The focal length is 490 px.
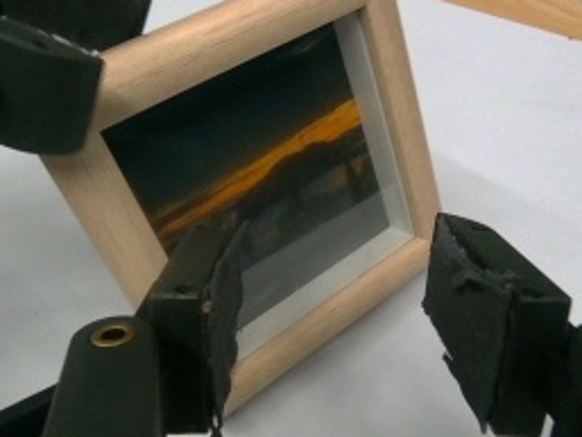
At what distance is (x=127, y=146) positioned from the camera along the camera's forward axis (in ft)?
0.432

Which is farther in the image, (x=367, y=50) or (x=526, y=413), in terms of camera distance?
(x=367, y=50)

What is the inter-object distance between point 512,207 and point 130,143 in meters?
0.179

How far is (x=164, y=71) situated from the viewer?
0.368ft

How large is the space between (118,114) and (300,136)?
6.2 centimetres

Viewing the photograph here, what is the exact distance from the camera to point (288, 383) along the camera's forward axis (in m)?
0.184

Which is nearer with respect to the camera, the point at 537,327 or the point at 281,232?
the point at 537,327

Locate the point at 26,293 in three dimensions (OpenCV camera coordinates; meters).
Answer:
(-0.123, 0.035, 0.226)

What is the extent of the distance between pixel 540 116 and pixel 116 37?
0.741 ft

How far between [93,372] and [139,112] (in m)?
0.074

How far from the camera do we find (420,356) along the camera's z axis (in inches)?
7.34

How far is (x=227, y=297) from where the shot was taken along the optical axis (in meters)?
0.086

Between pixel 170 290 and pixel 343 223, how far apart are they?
0.372ft

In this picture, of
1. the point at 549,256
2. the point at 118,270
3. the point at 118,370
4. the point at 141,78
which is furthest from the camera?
the point at 549,256

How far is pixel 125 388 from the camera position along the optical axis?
0.197 ft

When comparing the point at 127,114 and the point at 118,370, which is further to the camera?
the point at 127,114

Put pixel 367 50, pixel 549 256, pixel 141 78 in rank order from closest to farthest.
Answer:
pixel 141 78
pixel 367 50
pixel 549 256

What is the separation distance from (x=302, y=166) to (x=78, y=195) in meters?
0.071

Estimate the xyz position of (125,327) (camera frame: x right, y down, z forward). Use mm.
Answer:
(-24, 16, 72)

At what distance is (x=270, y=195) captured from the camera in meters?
0.163

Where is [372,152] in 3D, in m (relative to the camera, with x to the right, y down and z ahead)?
(0.029, -0.023, 0.177)

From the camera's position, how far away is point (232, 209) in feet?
0.514

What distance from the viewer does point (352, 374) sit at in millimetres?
184
